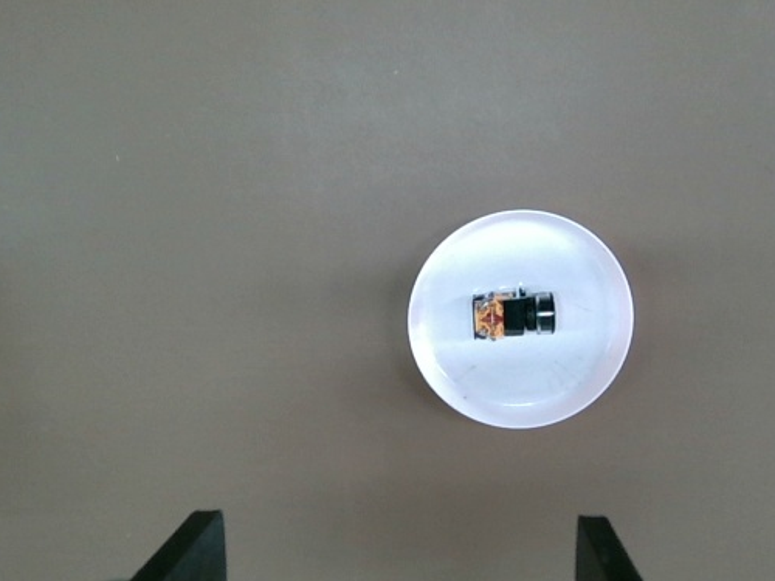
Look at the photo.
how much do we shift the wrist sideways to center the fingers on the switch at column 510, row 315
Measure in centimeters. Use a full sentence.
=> Taken left-right from the claw, the switch at column 510, row 315 is located 6.6 centimeters to the right.
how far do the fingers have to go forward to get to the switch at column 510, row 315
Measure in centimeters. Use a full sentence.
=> Along the gripper's pointing direction, the switch at column 510, row 315 lies ahead of the fingertips by 32.1 centimeters.
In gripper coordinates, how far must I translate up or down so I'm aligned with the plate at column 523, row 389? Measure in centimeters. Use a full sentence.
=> For the arm to point straight at the plate at column 523, row 389, its up/down shift in the gripper frame is 4.9 centimeters down.
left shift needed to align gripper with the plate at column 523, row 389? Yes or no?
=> No
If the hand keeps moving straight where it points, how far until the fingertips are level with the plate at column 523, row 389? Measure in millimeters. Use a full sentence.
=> The approach-axis offset between the TCP and the plate at column 523, row 389 is 354 millimeters.
